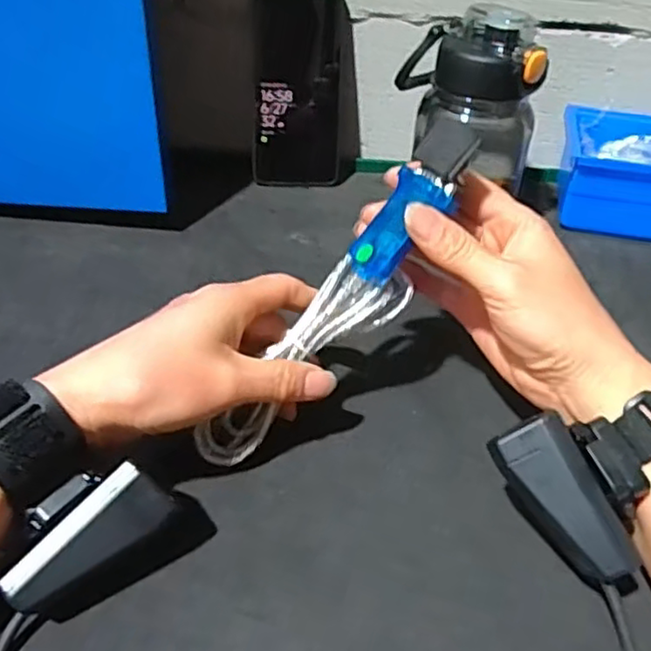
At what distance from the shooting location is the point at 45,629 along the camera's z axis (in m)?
0.288

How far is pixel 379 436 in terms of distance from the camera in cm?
37.8

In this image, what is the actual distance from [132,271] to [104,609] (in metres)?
0.263

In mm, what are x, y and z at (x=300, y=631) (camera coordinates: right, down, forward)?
(-11, 131, 290)

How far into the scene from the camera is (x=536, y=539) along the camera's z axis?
32.8cm

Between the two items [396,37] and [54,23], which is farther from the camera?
[54,23]

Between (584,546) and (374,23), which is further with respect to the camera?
(374,23)

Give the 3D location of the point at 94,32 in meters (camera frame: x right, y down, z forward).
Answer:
(-0.278, -0.353, 0.799)

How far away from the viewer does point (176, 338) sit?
0.300m

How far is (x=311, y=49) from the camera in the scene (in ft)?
2.473

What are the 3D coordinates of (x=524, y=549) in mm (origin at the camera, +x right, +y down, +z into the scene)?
(96, 109, 326)

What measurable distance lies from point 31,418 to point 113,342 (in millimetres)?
49

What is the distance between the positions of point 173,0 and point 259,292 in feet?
1.096

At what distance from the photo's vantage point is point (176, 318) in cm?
30.5

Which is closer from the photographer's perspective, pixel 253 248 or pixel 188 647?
pixel 188 647

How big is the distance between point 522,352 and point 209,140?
40.6cm

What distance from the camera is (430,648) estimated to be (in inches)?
11.40

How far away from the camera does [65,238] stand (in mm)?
524

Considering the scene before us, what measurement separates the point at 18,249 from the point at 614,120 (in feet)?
1.659

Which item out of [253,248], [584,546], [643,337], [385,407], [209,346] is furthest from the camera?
[253,248]

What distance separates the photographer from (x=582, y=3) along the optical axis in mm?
537

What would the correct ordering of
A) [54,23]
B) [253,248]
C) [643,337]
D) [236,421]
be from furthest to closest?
[54,23], [253,248], [643,337], [236,421]

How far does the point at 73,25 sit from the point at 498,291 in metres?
0.690
